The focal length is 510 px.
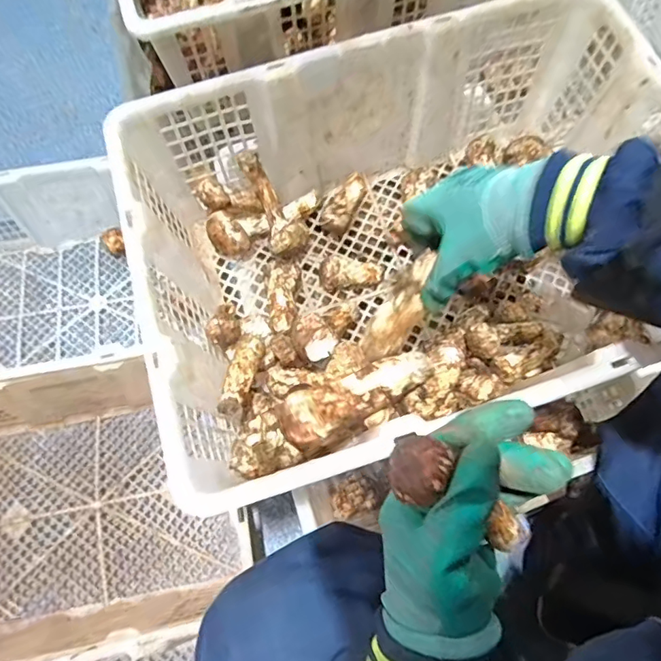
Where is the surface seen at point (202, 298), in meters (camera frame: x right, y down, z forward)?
(-0.127, -0.032, 0.504)

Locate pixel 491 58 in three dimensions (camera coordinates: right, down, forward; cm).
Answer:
(16.3, -27.6, 51.8)

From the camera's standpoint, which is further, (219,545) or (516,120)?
(219,545)

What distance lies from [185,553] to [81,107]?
0.86 metres

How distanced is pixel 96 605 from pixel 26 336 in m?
0.44

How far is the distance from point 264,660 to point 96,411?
643 mm

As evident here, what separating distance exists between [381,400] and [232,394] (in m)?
0.13

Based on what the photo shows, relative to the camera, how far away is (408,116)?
540 mm

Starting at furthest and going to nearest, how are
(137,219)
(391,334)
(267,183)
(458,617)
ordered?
(267,183) → (391,334) → (137,219) → (458,617)

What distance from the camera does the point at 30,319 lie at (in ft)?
2.83

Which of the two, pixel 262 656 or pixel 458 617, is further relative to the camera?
pixel 262 656

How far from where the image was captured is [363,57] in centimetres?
46.7

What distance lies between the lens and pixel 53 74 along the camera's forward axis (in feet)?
3.42

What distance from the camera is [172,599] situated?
719 millimetres

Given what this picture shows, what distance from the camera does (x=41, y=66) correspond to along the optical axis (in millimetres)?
1049

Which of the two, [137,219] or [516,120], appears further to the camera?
[516,120]

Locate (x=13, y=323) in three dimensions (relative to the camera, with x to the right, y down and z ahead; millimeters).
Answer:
(-533, -12, 860)

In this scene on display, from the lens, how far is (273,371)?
0.50 metres

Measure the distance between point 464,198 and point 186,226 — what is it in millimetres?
323

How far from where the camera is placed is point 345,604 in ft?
1.11

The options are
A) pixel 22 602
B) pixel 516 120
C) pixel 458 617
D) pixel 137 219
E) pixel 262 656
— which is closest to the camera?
pixel 458 617

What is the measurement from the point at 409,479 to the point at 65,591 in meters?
0.71

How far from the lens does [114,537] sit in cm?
76.3
